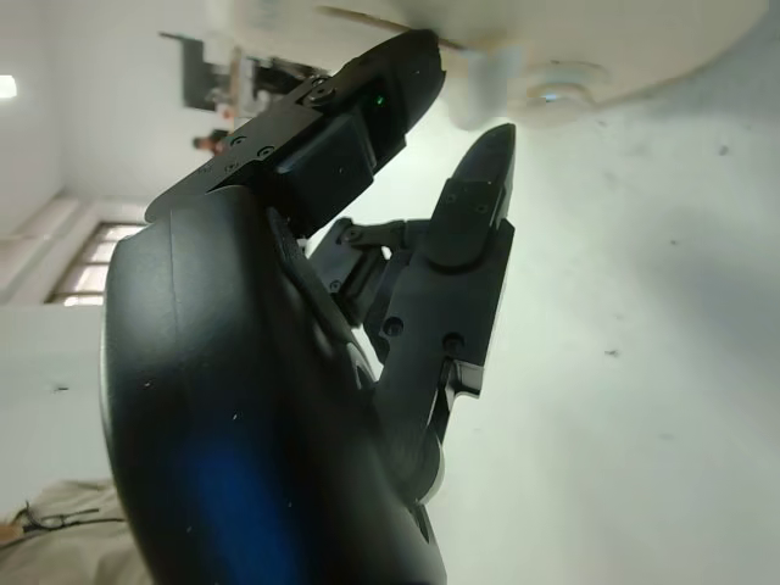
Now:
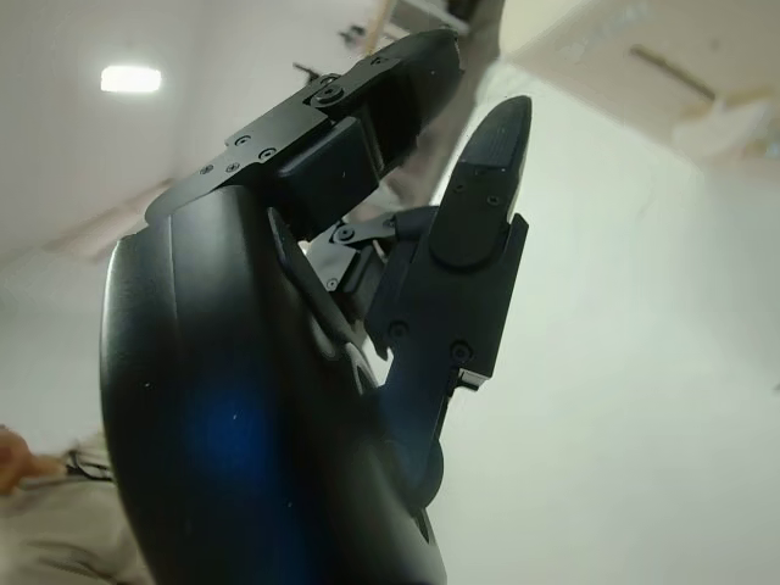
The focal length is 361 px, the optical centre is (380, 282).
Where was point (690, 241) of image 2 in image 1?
[528, 203]
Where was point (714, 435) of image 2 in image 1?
[574, 401]
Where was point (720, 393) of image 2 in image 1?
[573, 358]
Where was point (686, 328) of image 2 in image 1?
[537, 295]
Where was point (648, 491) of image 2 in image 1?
[532, 461]
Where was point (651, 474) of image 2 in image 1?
[531, 444]
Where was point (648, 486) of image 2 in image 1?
[531, 456]
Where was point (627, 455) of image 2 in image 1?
[510, 426]
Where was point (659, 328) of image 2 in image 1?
[516, 297]
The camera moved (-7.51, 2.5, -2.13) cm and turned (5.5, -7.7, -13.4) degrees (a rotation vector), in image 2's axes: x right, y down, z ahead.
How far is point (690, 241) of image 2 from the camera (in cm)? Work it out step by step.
Same point in image 1: (528, 203)
Lens distortion: small
Without the rotation = (528, 203) rotated by (-5.5, 7.7, 13.4) degrees = (597, 278)
Shift in x = 597 − 690 = -93 px
Pixels from centre = 597 − 380 = 217 px
Depth = (focal length × move right − pixels from centre × move ahead) ÷ shift = (361 × (-7.51) − 217 × (-2.13)) ÷ (-93) = (-2711.11 − (-462.21)) ÷ (-93) = -2248.9 ÷ (-93) = 24.2 cm
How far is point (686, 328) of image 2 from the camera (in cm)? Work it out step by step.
Same point in image 1: (537, 295)
Lens distortion: small
Without the rotation = (537, 295) rotated by (-5.5, 7.7, 13.4) degrees = (589, 377)
Shift in x = 589 − 686 = -97 px
Pixels from centre = 589 − 380 = 209 px
Depth = (focal length × move right − pixels from centre × move ahead) ÷ shift = (361 × (-7.51) − 209 × (-2.13)) ÷ (-97) = (-2711.11 − (-445.17)) ÷ (-97) = -2265.94 ÷ (-97) = 23.4 cm
